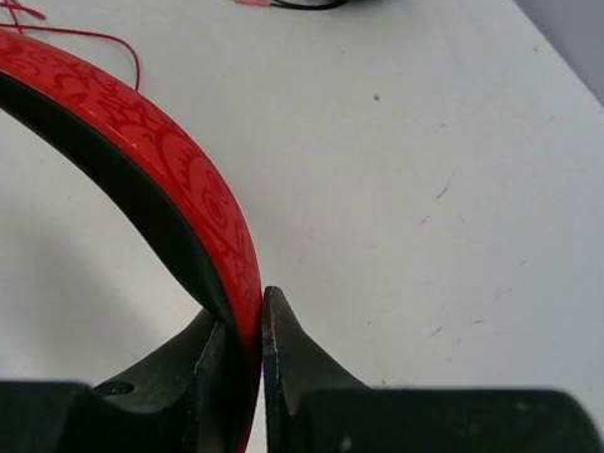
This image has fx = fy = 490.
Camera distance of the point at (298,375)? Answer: 8.5 cm
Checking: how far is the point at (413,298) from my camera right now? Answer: 45.3 cm
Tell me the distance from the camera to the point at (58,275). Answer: 37.6 cm
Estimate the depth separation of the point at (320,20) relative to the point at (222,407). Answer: 38.5 cm
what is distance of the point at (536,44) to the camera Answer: 56.0 cm
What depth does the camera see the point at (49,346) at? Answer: 36.3 cm
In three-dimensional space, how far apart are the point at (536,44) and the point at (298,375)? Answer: 58.6 cm
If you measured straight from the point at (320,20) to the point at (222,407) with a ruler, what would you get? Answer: 45.7 cm
